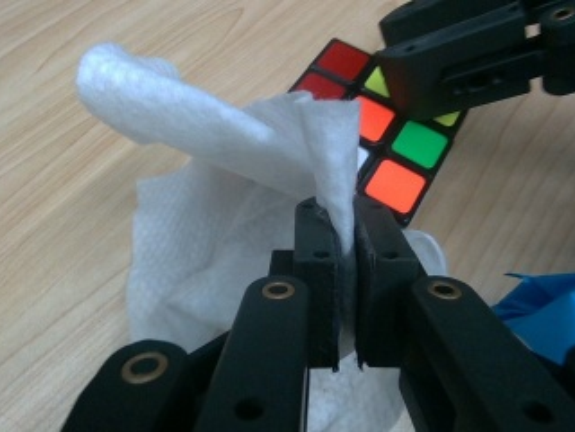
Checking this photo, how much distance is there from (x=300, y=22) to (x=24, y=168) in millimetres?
162

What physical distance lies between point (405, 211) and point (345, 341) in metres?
0.045

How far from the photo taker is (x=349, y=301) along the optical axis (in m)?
0.086

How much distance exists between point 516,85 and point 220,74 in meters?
0.146

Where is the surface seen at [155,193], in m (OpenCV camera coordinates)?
(-0.057, -0.010, 0.172)

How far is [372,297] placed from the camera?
7.3 cm

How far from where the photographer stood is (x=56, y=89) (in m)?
0.201

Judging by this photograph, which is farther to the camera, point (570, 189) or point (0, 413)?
point (570, 189)

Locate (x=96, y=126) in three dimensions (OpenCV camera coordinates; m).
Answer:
(-0.093, -0.043, 0.192)

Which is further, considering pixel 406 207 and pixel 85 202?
pixel 85 202

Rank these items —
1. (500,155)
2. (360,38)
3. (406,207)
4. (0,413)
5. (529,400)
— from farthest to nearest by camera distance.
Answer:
(360,38), (500,155), (0,413), (406,207), (529,400)

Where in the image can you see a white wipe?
(218, 170)

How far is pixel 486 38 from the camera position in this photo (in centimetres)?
10.1

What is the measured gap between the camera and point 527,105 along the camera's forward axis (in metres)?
0.202

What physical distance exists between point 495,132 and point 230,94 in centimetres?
13.6

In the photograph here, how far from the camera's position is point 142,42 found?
216 mm

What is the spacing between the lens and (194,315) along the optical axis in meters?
0.132

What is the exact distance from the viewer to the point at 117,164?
0.602ft
